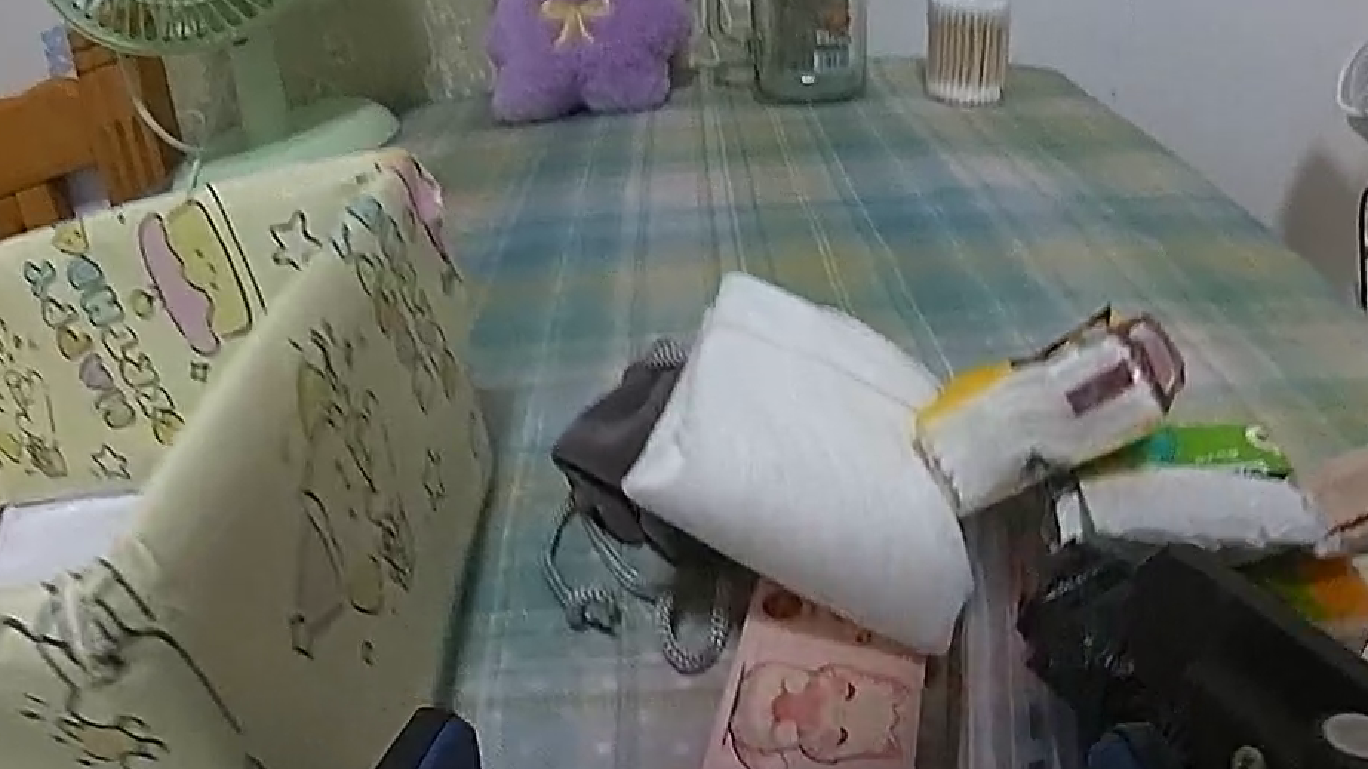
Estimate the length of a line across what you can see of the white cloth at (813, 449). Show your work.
True span ≈ 6.3 cm
Edges: (677, 382), (957, 521)
Span in the image = √((957 - 677)² + (521 - 382)²) = 313 px
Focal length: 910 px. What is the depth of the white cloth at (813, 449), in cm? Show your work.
Depth = focal length · true span / span in the image = 910 · 6.3 / 313 = 18.3 cm
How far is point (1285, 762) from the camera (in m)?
0.072
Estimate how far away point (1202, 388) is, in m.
0.278
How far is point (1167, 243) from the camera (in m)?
0.376
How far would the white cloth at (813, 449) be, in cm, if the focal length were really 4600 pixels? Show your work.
Depth = focal length · true span / span in the image = 4600 · 6.3 / 313 = 92.6 cm
